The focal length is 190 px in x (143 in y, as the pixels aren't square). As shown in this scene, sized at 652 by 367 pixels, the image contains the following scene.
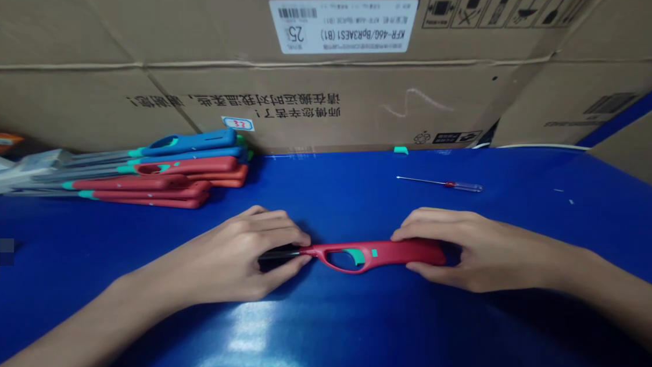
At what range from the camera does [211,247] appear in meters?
0.146

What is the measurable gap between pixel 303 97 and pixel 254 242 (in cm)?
26.1

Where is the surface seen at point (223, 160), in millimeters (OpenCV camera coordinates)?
(-141, -41, 284)

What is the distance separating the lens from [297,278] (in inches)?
7.27

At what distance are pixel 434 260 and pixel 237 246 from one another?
187 mm

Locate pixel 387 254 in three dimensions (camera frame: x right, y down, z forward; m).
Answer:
(0.064, 0.099, 0.182)

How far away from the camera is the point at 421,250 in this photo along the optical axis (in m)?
0.184

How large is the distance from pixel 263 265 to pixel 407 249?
14.5 centimetres

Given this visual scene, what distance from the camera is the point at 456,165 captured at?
0.379 meters

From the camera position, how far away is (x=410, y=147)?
14.01 inches

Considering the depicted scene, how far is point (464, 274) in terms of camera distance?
0.428ft

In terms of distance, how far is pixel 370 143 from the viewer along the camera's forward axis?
13.78 inches

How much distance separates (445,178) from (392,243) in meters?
0.294

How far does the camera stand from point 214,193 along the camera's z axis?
29.5 centimetres

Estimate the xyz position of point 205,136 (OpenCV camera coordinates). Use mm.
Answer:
(-174, -91, 305)

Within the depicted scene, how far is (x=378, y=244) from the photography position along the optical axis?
0.625 feet
